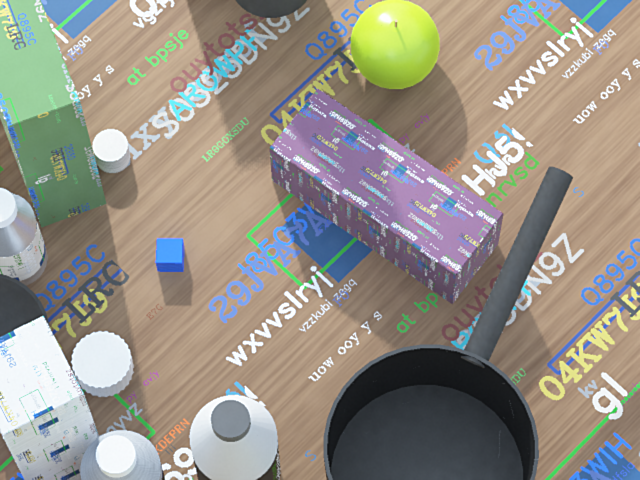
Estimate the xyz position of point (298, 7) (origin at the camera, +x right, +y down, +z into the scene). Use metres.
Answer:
(-0.019, -0.207, 2.049)

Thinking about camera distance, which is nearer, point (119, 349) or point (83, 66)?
point (119, 349)

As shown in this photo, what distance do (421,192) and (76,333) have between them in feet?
1.04

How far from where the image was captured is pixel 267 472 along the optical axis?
1801 millimetres

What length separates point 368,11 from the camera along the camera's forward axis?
1985mm

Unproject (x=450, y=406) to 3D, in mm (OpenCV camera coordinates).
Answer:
(109, 139, 1914)

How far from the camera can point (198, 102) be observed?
6.626ft

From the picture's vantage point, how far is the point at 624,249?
77.43 inches

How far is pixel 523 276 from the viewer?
1.85 metres

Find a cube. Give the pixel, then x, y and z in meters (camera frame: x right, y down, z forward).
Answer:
(170, 255), at (-0.127, 0.013, 1.945)

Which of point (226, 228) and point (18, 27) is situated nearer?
point (18, 27)

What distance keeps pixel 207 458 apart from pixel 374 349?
0.23 m

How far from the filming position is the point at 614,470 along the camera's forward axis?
6.224 feet

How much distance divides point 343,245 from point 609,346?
0.24 metres

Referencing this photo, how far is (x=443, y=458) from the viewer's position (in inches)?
74.72

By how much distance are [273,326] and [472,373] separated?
0.18 m

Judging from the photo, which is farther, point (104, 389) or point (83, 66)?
point (83, 66)

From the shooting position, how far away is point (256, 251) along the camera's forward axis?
196.9 centimetres
